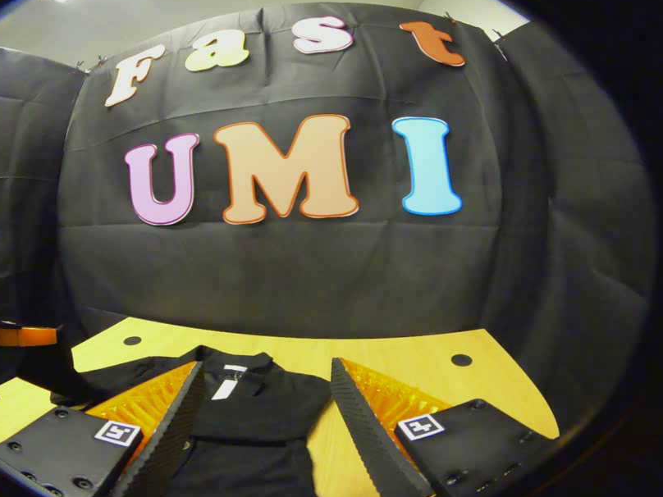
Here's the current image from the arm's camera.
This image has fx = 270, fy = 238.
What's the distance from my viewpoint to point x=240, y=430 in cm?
32cm
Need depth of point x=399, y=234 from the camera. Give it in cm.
70cm
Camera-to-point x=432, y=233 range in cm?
70cm
